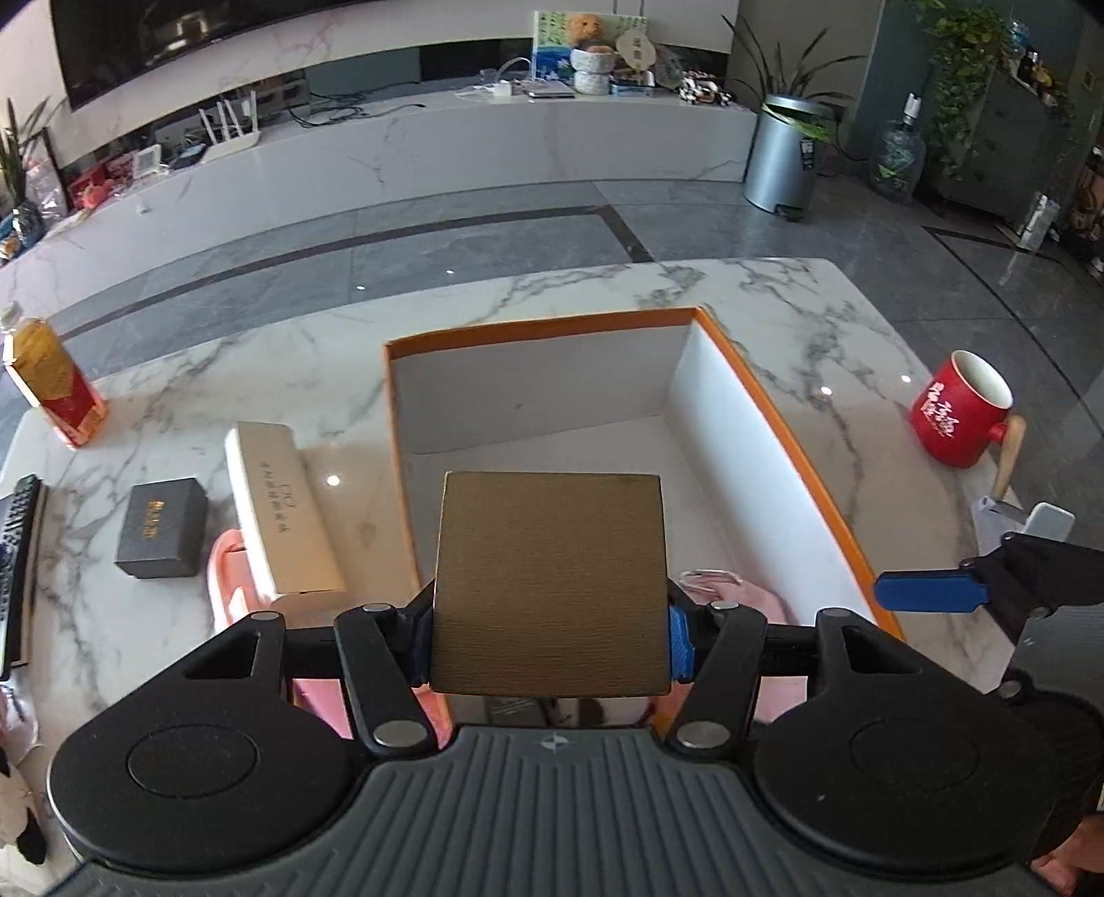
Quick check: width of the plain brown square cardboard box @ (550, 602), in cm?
Approximately 5.4 cm.
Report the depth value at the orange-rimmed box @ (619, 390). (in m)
Approximately 0.384 m.
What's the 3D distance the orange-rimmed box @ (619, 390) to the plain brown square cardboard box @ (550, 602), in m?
Approximately 0.286 m.
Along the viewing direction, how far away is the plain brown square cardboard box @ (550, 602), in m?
Approximately 0.116 m.
